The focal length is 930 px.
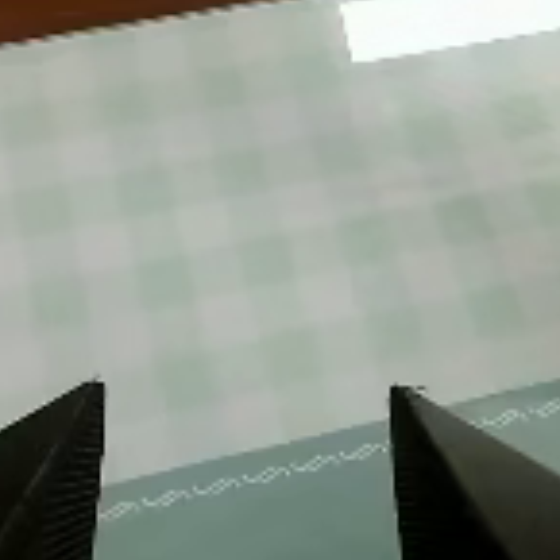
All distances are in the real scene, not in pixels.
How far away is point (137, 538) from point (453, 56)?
0.46 m

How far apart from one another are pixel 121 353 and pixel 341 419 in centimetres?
16.3

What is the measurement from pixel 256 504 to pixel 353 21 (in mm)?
412

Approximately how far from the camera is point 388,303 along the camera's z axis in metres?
0.69

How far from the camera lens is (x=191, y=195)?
0.71 metres

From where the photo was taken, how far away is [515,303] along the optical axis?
696mm

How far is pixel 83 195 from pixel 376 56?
0.886ft

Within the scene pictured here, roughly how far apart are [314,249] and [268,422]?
138 mm

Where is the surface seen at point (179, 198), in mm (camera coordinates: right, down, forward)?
(-77, -62, 712)

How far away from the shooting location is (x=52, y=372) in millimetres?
653

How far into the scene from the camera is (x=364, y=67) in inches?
30.30

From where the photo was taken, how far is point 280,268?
0.69 m

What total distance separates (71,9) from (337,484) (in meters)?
0.45

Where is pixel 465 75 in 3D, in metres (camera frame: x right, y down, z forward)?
(0.154, -0.170, 0.772)

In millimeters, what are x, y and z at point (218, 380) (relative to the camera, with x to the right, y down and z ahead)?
(-44, 71, 659)

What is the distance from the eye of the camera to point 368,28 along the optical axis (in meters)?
0.79

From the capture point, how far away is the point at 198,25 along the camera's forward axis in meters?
0.78

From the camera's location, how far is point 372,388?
665mm
